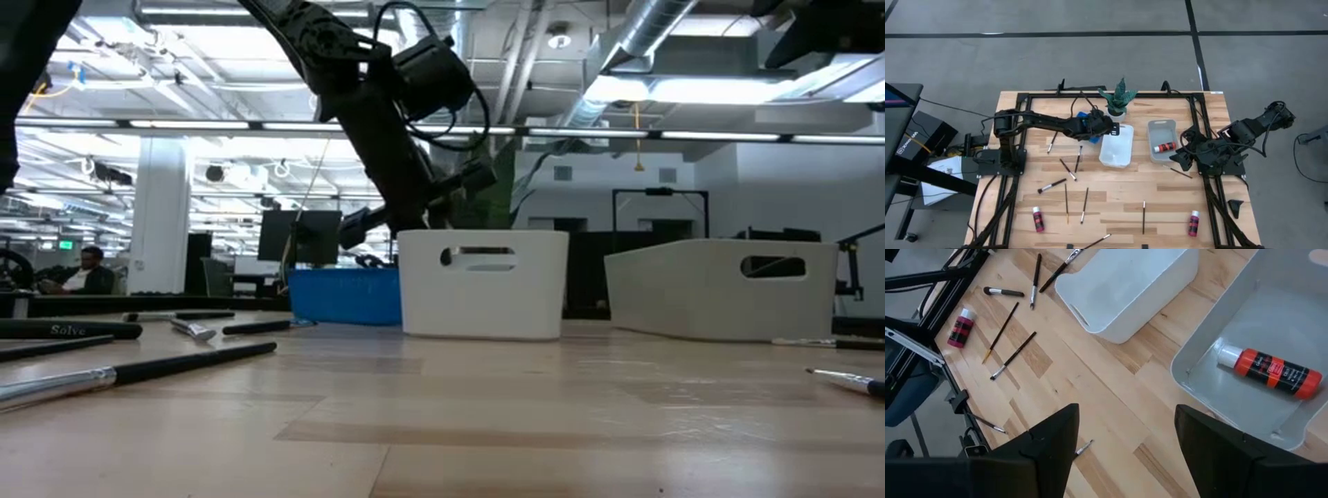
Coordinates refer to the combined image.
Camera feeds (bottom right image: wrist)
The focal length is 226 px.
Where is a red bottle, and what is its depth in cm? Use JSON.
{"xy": [1272, 370], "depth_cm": 25.1}
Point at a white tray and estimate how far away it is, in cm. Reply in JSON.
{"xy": [1120, 290], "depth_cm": 39.7}
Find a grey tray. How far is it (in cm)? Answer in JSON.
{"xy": [1184, 359], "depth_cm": 28.0}
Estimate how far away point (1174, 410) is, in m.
0.323
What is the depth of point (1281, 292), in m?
0.290
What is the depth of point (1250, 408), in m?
0.282
